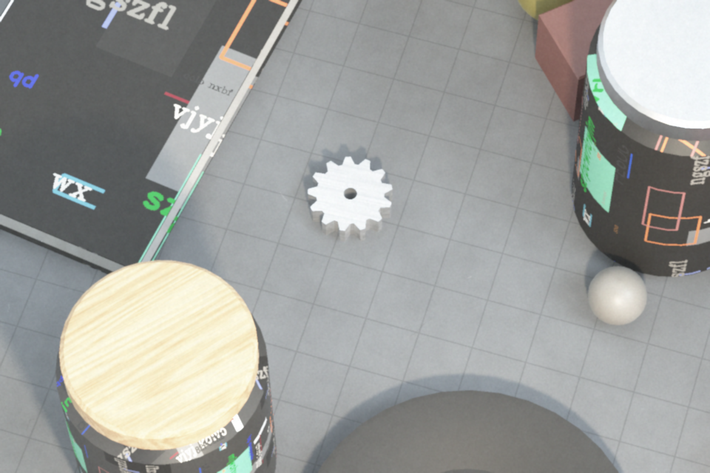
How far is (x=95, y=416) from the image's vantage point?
1081mm

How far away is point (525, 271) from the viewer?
4.088ft

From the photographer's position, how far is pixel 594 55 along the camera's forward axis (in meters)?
1.158

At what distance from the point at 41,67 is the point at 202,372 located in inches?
9.93

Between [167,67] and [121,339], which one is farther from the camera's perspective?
[167,67]

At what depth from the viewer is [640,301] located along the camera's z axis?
1.215m

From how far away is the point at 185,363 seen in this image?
1091 millimetres

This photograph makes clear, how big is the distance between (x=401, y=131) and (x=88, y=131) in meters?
0.151

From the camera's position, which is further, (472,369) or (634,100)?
(472,369)

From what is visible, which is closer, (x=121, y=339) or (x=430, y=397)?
(x=121, y=339)

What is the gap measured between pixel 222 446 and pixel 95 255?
6.94 inches

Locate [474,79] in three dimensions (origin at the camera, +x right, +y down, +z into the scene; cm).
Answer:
(5.8, -7.7, 129.6)

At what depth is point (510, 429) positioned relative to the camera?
1.194 metres

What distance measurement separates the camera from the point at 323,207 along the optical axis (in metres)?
1.251

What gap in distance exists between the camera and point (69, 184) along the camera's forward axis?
125.0 centimetres

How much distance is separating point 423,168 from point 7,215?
0.200 m

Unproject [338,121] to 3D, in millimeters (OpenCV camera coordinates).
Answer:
(-8, -56, 1286)
